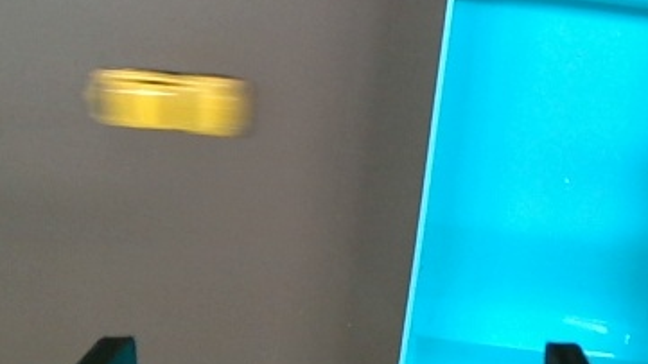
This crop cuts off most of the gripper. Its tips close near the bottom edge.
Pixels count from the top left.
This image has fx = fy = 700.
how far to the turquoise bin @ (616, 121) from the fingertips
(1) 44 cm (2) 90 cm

(1)

